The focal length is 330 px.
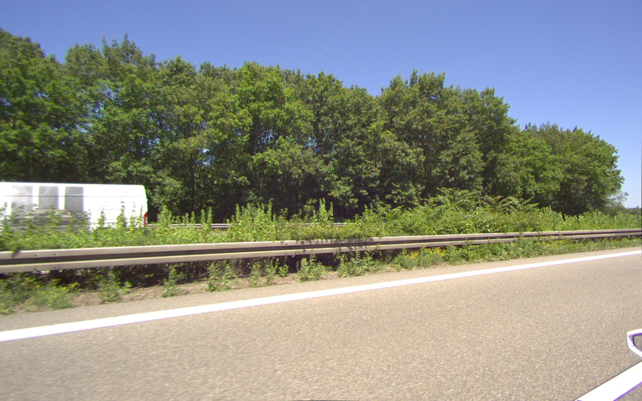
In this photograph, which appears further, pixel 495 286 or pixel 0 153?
pixel 0 153

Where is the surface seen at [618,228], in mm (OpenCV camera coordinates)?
(13989, 1145, 15635)

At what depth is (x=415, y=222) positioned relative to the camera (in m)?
9.08

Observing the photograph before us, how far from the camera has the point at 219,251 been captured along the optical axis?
20.2 feet

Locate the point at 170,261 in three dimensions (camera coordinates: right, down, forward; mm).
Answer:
(-2899, 1061, 6242)

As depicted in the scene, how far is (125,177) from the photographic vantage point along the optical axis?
3637cm

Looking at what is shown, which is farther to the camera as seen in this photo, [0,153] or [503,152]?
[503,152]

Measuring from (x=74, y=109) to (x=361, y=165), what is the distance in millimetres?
30074

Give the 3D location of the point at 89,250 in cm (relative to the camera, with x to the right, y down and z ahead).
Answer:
(-363, 70, 510)

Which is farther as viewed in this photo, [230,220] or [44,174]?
[44,174]

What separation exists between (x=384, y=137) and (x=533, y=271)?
34.6 m

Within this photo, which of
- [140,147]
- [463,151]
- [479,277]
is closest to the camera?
[479,277]

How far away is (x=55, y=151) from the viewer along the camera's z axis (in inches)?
1078

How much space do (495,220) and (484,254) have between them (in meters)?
2.11

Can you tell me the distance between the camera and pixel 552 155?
54.8m

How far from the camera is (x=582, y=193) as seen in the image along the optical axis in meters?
58.7

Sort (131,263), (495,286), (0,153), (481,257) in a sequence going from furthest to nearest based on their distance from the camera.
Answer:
(0,153) > (481,257) > (495,286) > (131,263)

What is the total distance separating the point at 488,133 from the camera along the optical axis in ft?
164

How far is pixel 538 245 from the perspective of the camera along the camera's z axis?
1086 centimetres

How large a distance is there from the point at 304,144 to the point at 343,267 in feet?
103

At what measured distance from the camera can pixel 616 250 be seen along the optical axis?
11827mm

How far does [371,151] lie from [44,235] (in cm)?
3836

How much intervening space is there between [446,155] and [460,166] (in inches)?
92.1
